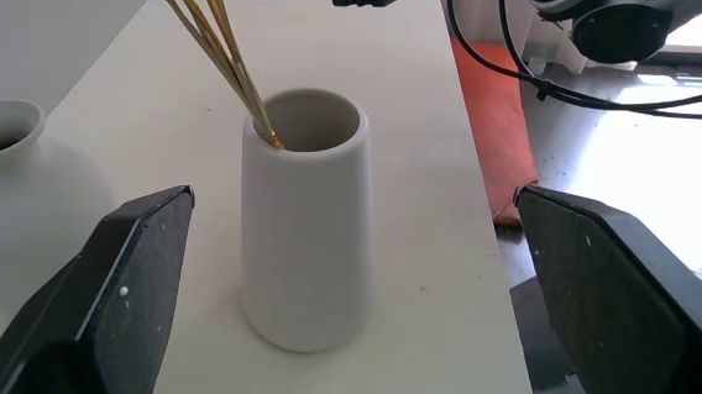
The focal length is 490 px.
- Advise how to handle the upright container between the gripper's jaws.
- Grip it gently around the sides and keep it upright so that nothing falls out or tips over.
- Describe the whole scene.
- A white vase holding thin golden sticks stands on a white tabletop between two dark gripper jaws. Part of another white vessel shows at the left edge. On the right, beyond the table, there are a reddish-orange fabric item, black cables and a shiny floor lit by bright light.
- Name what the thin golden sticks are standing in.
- A white vase
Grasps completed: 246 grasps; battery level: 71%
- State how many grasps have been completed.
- 246 grasps
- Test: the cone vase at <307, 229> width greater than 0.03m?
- yep
